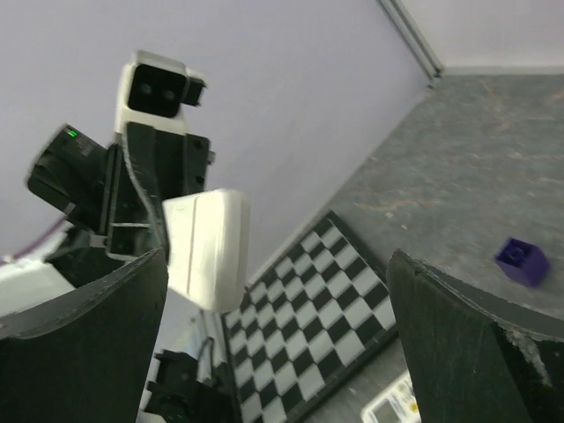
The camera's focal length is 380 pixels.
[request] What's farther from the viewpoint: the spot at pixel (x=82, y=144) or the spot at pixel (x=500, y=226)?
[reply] The spot at pixel (x=500, y=226).
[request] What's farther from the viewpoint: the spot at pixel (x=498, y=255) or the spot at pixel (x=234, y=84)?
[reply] The spot at pixel (x=234, y=84).
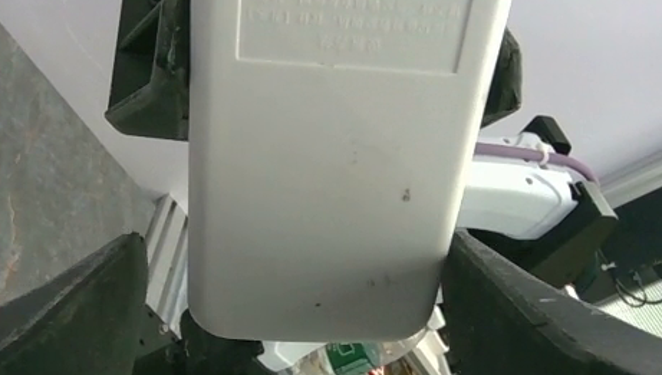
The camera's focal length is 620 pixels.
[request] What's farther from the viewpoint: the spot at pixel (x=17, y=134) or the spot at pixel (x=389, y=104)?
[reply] The spot at pixel (x=17, y=134).
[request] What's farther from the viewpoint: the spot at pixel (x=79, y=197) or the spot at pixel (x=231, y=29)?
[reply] The spot at pixel (x=79, y=197).
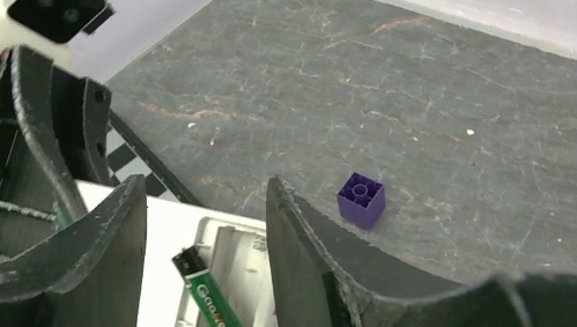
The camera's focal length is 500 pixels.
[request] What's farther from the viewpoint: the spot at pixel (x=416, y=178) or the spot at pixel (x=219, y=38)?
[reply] The spot at pixel (x=219, y=38).
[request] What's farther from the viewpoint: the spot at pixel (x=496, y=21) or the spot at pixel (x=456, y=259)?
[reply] The spot at pixel (x=496, y=21).
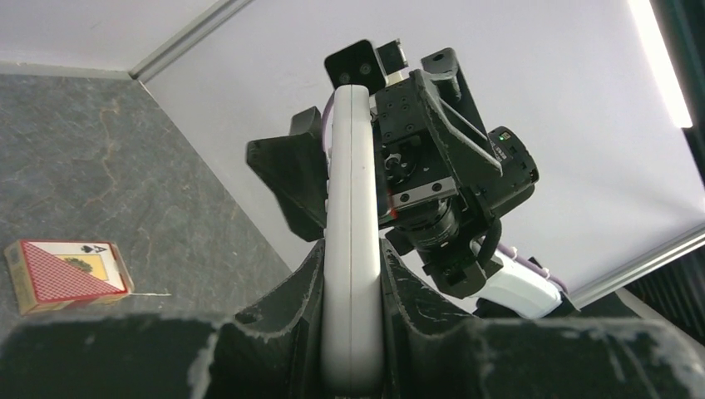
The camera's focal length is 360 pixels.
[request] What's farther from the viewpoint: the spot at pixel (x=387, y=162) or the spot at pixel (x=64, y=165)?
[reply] The spot at pixel (x=64, y=165).
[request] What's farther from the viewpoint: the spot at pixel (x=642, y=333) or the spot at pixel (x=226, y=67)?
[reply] The spot at pixel (x=226, y=67).
